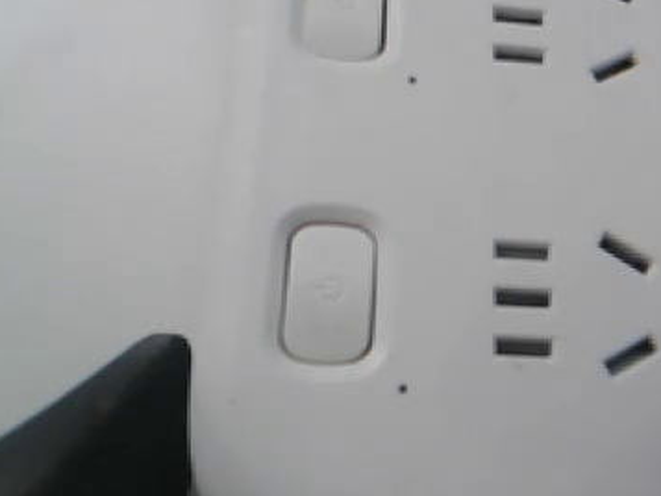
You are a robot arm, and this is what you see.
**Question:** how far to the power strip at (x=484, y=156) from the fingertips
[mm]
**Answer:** 37 mm

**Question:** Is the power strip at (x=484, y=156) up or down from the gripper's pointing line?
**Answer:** up

